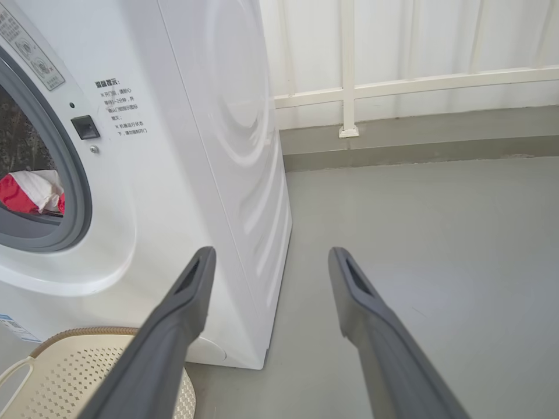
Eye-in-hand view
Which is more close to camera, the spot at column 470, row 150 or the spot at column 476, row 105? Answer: the spot at column 470, row 150
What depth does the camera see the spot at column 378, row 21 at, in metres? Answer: around 1.051m
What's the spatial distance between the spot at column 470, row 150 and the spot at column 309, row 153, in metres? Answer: around 0.555m
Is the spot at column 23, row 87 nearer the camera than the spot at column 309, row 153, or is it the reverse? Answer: the spot at column 23, row 87
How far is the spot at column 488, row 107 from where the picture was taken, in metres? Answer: around 1.215m
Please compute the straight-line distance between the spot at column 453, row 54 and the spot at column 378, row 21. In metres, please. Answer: around 0.294m
